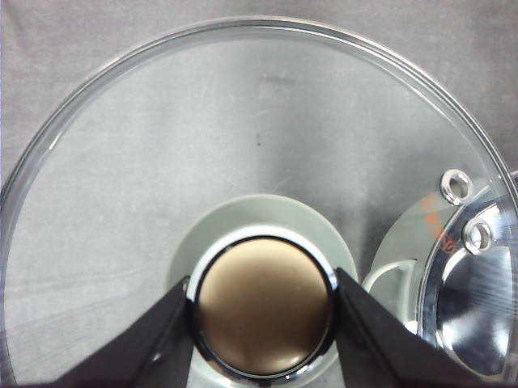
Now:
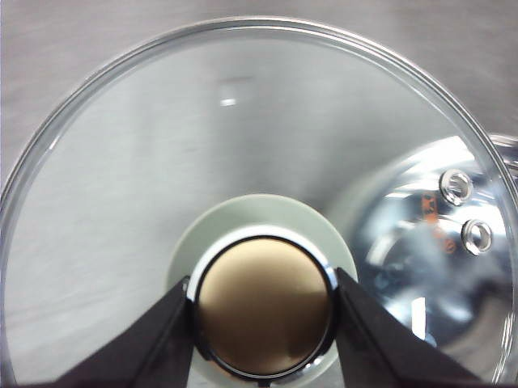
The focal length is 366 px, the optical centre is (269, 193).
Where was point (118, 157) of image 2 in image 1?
[197, 142]
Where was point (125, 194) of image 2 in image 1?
[199, 179]
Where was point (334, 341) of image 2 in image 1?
on the gripper
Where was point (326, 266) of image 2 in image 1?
moved
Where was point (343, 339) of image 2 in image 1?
on the gripper
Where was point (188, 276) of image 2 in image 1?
on the gripper
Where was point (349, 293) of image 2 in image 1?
on the gripper
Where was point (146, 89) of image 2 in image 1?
[230, 79]
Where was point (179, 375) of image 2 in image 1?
on the gripper
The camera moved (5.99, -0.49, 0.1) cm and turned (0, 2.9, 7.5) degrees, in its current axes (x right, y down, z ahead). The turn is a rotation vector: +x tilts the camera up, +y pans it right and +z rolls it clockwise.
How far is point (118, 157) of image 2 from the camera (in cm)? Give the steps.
Same point in image 1: (197, 142)
Lens distortion: small
Without the rotation = (197, 142) rotated by (0, -2.9, -7.5) degrees = (171, 153)
Parallax in x = 171 − 118 = 53 px
Pixels from centre = 171 − 269 = -98 px
Depth = (focal length × move right − pixels from centre × move ahead) ÷ parallax = (366 × 5.99 − (-98) × 0.1) ÷ 53 = (2192.34 − (-9.8)) ÷ 53 = 2202.14 ÷ 53 = 41.5 cm
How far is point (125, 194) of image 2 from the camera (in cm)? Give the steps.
Same point in image 1: (199, 179)
Lens distortion: small
Without the rotation = (199, 179) rotated by (0, -2.9, -7.5) degrees = (178, 189)
Parallax in x = 178 − 125 = 53 px
Pixels from centre = 178 − 269 = -91 px
Depth = (focal length × move right − pixels from centre × move ahead) ÷ parallax = (366 × 5.99 − (-91) × 0.1) ÷ 53 = (2192.34 − (-9.1)) ÷ 53 = 2201.44 ÷ 53 = 41.5 cm
